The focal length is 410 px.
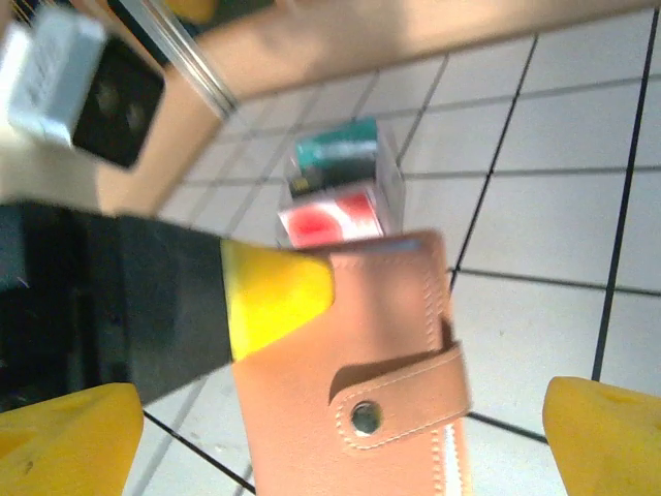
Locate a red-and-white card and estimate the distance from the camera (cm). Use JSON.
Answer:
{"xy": [334, 215], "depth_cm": 35.0}

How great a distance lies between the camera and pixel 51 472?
67mm

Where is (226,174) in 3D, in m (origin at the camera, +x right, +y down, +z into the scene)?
(-0.154, -0.116, 0.606)

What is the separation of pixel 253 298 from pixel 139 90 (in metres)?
0.097

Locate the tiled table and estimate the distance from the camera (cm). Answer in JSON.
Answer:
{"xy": [536, 238], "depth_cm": 29.5}

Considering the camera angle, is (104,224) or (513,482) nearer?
(104,224)

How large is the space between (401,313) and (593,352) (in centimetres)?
16.9

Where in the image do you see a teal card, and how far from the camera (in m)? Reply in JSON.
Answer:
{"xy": [335, 153], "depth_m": 0.377}

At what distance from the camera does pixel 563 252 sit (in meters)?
0.279

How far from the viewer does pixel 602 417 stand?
73 millimetres

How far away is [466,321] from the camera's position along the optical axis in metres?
0.285

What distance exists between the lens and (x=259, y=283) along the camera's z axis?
0.119 m

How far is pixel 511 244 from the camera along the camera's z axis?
0.303 metres

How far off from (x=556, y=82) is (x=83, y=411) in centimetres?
44.1

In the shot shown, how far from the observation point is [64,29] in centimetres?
12.7

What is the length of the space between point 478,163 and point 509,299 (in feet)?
0.470

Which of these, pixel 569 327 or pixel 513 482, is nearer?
pixel 513 482

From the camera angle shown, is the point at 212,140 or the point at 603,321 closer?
the point at 603,321

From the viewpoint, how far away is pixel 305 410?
0.134 metres

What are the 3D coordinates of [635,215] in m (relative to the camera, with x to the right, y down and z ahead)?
(0.204, -0.025, 0.270)
